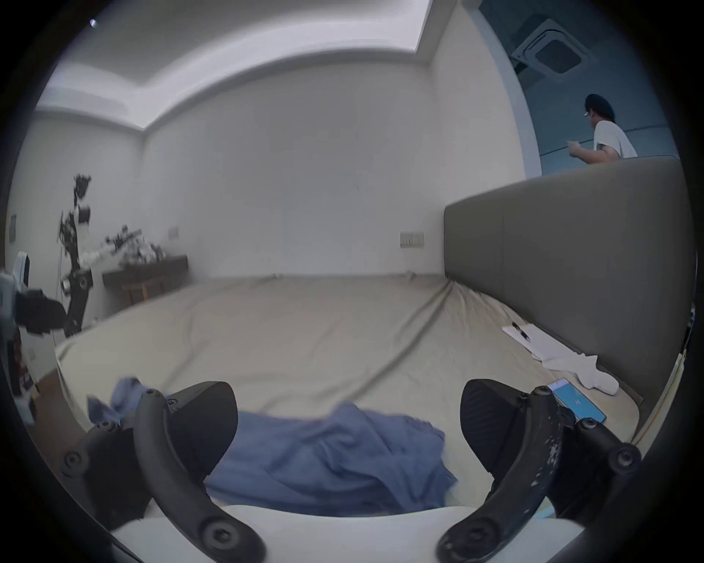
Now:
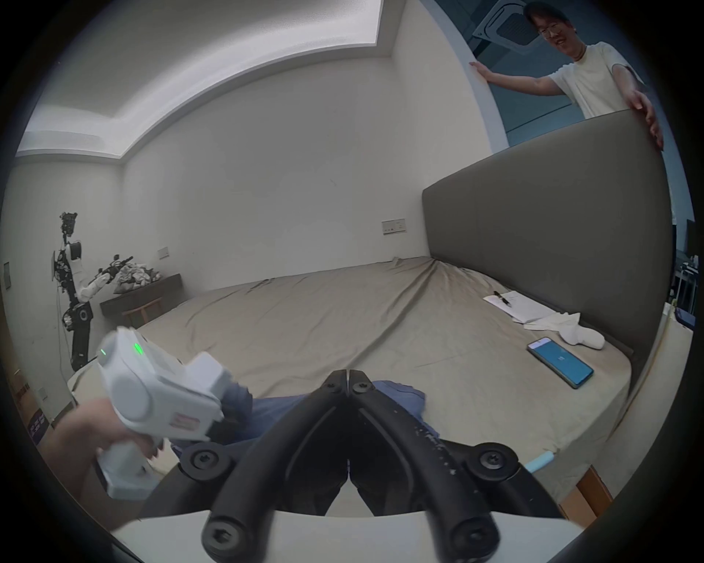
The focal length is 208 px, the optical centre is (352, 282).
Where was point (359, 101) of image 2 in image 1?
[392, 107]
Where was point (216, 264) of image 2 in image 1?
[224, 252]
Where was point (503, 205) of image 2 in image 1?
[533, 234]
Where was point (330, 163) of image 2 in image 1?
[355, 166]
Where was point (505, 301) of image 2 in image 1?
[524, 335]
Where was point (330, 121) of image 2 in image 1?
[361, 124]
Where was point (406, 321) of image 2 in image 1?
[422, 344]
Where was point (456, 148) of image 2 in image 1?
[484, 169]
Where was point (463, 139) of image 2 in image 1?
[491, 160]
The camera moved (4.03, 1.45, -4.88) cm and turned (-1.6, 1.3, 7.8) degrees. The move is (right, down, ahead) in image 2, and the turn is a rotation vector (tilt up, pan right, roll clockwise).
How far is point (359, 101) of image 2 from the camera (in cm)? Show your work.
Match in image 1: (392, 107)
Lens distortion: too large to triangulate
Estimated depth: about 122.4 cm
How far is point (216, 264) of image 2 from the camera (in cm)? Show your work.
Match in image 1: (224, 252)
Lens distortion: too large to triangulate
Estimated depth: about 154.4 cm
